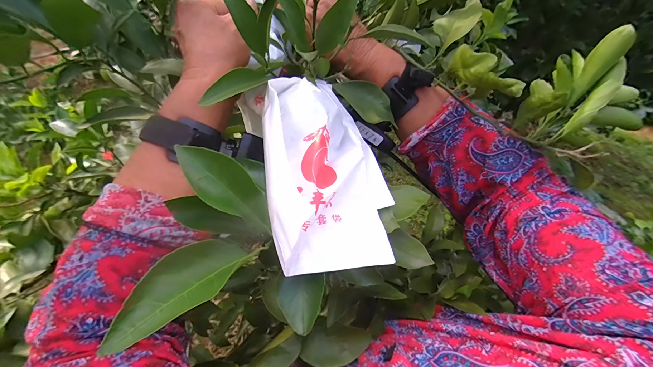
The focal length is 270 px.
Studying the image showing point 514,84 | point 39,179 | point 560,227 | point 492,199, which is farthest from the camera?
point 39,179

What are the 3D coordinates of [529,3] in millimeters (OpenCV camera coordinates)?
(679, -603, 918)

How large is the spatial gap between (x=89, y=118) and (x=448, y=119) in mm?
419

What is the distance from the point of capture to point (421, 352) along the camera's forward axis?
0.211 m

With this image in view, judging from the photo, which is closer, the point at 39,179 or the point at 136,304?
the point at 136,304

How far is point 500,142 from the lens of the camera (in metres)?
0.271

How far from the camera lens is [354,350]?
0.789ft

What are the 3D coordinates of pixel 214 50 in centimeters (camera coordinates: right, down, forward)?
(-9.2, -11.0, 22.7)

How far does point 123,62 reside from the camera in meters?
0.287

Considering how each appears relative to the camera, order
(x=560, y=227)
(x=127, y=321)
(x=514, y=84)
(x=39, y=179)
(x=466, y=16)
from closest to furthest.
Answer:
(x=127, y=321) → (x=514, y=84) → (x=560, y=227) → (x=466, y=16) → (x=39, y=179)

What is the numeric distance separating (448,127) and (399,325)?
0.207 metres

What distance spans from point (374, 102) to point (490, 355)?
0.763 feet

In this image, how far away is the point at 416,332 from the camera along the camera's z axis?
0.262 m

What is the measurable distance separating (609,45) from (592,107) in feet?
0.141

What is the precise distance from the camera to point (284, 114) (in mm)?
218

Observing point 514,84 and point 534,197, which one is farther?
point 534,197

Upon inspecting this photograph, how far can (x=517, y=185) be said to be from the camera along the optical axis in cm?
26.5

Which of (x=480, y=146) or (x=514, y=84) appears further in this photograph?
(x=480, y=146)

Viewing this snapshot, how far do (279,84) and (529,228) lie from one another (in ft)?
0.815

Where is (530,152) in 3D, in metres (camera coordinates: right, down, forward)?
(0.199, -0.030, 0.268)

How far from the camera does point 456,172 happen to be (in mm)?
294

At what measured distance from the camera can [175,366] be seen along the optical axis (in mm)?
172

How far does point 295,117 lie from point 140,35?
22.6 cm
